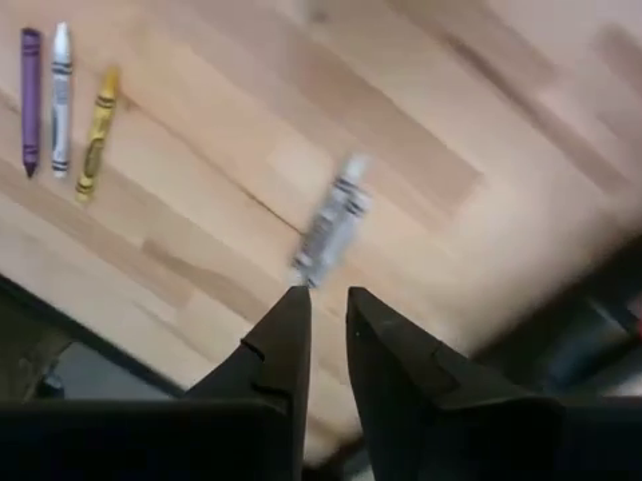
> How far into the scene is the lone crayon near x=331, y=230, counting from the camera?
About 26.7 cm from the camera.
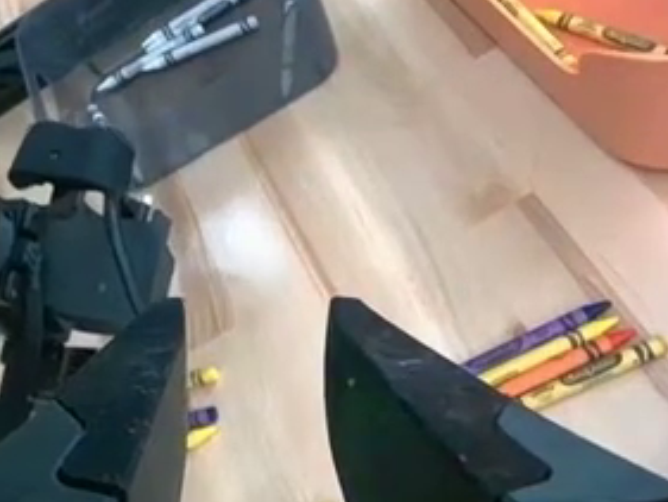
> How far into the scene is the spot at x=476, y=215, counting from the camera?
About 43.7 cm from the camera.
